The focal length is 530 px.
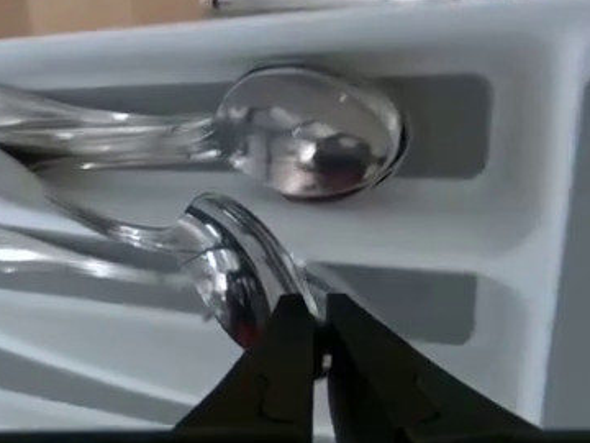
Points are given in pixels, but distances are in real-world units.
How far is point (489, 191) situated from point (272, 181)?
0.068 metres

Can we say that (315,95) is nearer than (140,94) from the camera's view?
Yes

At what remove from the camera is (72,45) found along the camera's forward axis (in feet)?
0.621

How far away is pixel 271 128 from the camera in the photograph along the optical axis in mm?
164

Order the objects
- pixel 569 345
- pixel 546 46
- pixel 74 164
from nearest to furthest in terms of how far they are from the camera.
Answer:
pixel 546 46 → pixel 569 345 → pixel 74 164

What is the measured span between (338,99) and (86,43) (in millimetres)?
98

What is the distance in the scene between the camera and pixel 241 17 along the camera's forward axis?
0.176m

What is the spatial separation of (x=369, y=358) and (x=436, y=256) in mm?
111

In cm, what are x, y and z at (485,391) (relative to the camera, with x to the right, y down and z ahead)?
(6.7, 6.0, 19.1)

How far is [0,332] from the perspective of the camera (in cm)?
24.4

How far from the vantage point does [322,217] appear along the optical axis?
0.187 metres

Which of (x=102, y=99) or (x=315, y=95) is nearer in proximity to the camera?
(x=315, y=95)

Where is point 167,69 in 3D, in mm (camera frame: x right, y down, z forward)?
(-45, -53, 184)

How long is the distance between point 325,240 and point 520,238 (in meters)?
0.063

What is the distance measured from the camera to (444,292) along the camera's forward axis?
0.606 ft

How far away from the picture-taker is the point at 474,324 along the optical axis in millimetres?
185

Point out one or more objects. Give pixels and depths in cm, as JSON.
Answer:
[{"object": "spoon", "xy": [220, 261], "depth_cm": 14.9}]

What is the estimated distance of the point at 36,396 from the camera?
25.0cm
